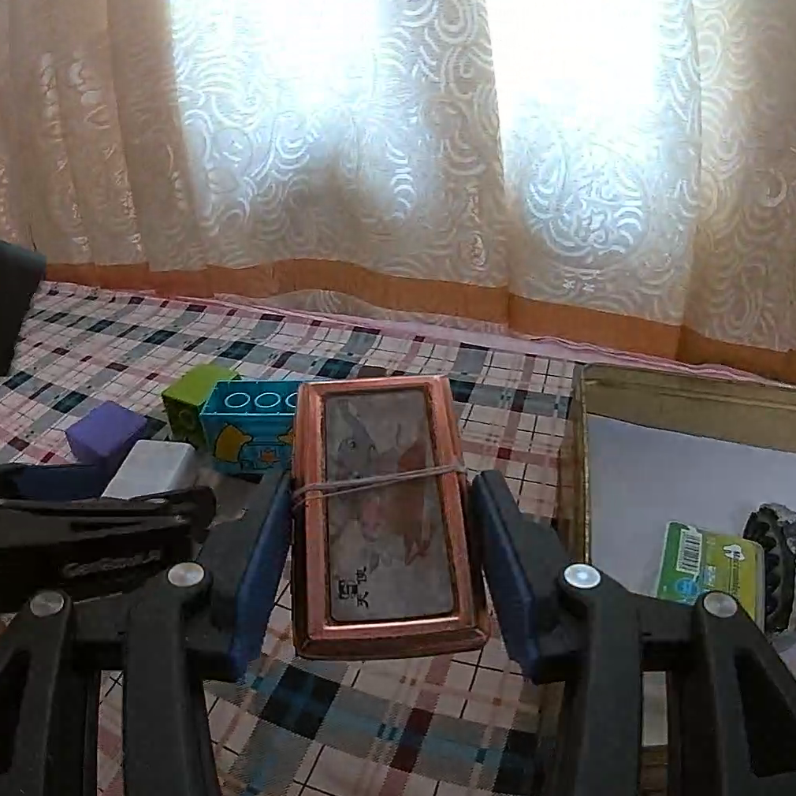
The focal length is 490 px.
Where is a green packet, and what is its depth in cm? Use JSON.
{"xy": [700, 559], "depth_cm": 14.4}
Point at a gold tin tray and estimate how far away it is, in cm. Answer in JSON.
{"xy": [770, 417], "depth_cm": 22.1}
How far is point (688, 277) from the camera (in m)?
0.305
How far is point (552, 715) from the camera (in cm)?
12.2
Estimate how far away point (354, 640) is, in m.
0.088
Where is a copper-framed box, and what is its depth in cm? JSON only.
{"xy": [328, 634], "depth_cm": 8.8}
